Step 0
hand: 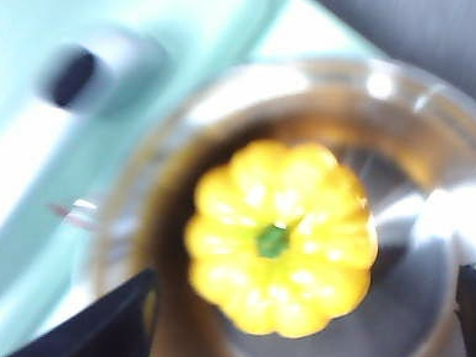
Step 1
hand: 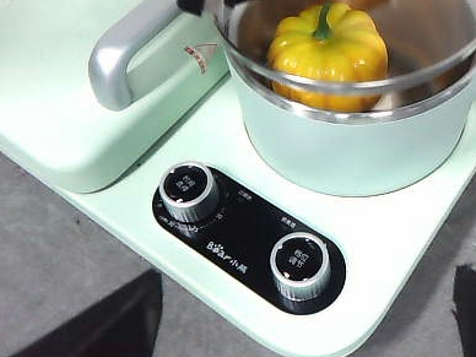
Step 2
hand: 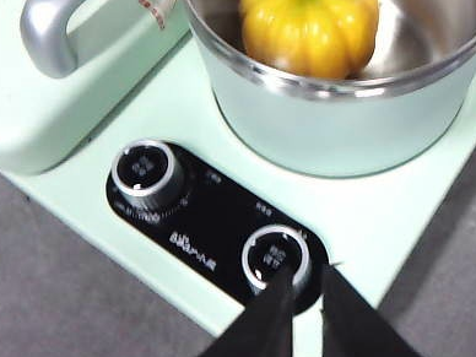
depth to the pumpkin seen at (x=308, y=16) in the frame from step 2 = 286 millimetres
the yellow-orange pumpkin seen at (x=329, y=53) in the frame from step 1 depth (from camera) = 340 millimetres
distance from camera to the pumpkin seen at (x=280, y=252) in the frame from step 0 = 212 millimetres
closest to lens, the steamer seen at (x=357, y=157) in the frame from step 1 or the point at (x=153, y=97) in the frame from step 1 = The steamer seen at (x=357, y=157) in the frame from step 1
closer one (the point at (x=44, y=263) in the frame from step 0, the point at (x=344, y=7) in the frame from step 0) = The point at (x=44, y=263) in the frame from step 0
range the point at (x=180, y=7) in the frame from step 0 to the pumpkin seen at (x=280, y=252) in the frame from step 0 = 111 millimetres
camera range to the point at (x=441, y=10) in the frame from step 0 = 309 millimetres
